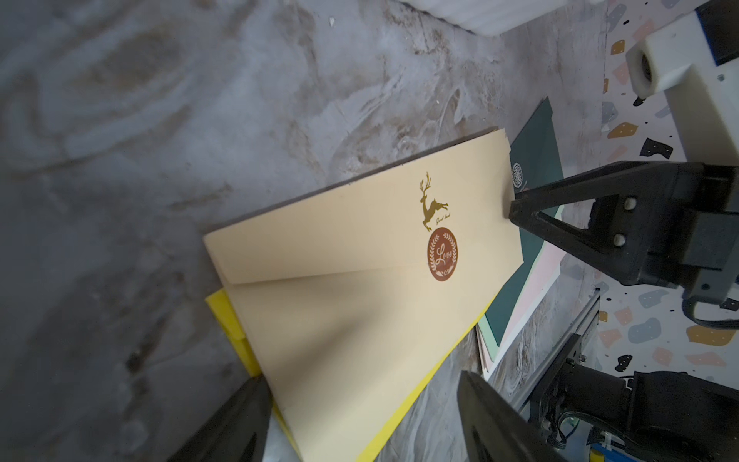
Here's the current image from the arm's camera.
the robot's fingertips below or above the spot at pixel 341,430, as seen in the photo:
Above.
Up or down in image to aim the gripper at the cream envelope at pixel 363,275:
Up.
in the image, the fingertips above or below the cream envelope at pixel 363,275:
Below.
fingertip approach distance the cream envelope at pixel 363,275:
1.5 in.
